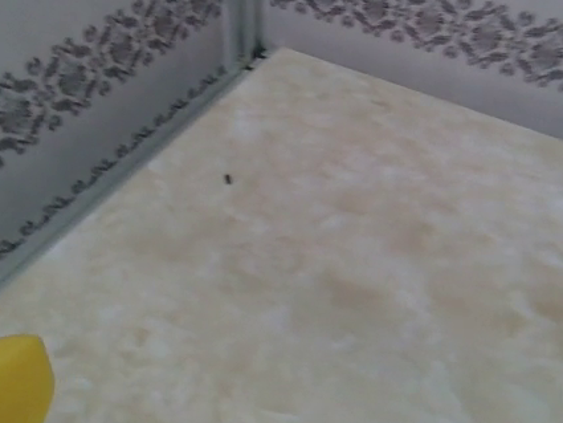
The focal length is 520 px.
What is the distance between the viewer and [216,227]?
426 mm

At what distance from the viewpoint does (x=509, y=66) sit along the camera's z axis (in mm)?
495

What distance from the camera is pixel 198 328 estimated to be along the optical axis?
1.202ft

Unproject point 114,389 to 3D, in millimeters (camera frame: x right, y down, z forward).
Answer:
(-104, 111, 339)

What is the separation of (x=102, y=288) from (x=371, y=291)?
0.195 metres

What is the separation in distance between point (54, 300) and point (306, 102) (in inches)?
11.60

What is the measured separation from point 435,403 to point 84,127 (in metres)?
0.365

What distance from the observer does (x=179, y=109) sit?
586mm

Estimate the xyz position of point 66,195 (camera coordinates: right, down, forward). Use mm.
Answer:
(-198, -15, 489)

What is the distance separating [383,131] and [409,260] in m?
0.151

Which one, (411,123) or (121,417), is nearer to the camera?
(121,417)

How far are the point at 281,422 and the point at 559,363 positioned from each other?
7.44 inches

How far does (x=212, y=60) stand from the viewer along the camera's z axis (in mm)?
602

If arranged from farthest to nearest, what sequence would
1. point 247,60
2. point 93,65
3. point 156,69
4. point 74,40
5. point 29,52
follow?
point 247,60
point 156,69
point 93,65
point 74,40
point 29,52

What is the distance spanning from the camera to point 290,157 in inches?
18.77

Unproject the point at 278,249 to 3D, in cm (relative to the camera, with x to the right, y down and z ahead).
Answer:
(-0.2, 2.9, 41.0)

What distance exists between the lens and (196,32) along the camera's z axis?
556 millimetres

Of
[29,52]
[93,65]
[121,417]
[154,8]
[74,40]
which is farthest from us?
[154,8]

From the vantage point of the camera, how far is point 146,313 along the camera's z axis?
0.374 m

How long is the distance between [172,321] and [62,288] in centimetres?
8.7

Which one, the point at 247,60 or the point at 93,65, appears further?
the point at 247,60

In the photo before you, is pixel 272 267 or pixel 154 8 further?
pixel 154 8

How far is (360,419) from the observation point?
1.066 ft
